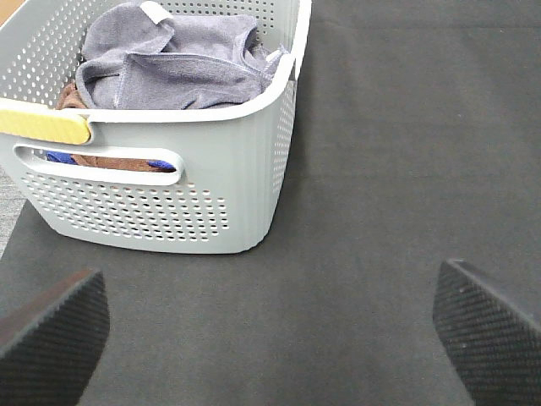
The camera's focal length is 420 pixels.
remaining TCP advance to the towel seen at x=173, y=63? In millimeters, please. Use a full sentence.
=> Counting only the direction the gripper points, the towel seen at x=173, y=63 is ahead of the jaw tips by 347 mm.
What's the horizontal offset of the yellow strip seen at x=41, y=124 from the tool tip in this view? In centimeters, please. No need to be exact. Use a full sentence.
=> The horizontal offset in the image from the tool tip to the yellow strip seen at x=41, y=124 is 14 cm to the left.
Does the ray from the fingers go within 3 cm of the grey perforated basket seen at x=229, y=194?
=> no
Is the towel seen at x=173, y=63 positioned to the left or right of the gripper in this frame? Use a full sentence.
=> For alignment with the towel seen at x=173, y=63, the direction of travel is left.
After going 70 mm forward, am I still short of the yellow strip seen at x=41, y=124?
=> yes
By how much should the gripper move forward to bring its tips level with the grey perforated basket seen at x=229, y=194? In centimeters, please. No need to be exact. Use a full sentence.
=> The forward distance from the fingertips along the gripper's pointing direction to the grey perforated basket seen at x=229, y=194 is 20 cm.
